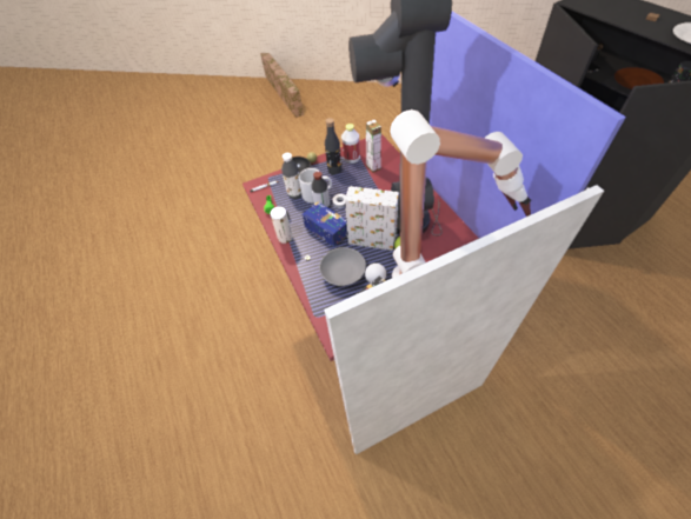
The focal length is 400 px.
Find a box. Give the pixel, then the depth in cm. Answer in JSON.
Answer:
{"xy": [325, 224], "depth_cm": 137.0}

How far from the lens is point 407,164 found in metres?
0.870

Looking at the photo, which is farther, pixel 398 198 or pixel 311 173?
pixel 311 173

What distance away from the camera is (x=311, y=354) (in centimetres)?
200.9

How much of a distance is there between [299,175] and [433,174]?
0.610 metres

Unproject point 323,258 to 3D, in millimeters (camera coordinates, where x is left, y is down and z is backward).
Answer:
(74, -4, -1324)

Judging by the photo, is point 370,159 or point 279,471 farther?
point 279,471

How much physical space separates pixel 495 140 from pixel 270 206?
0.821 m

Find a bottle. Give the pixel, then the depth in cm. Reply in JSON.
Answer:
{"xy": [320, 190], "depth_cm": 141.0}

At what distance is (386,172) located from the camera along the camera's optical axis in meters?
1.608

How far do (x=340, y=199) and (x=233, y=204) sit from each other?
1.381 m

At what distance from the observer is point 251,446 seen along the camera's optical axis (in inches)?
69.53

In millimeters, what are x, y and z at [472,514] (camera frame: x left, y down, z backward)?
(-501, 1007, -1566)

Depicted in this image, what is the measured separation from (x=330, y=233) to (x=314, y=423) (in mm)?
957

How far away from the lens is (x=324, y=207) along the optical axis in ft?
4.650

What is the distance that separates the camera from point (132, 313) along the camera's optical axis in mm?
2219

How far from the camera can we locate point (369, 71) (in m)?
1.009

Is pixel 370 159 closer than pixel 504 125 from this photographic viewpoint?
No

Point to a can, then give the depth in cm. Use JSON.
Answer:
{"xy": [281, 225], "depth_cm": 133.9}

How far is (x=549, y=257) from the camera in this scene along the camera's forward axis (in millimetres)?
1023
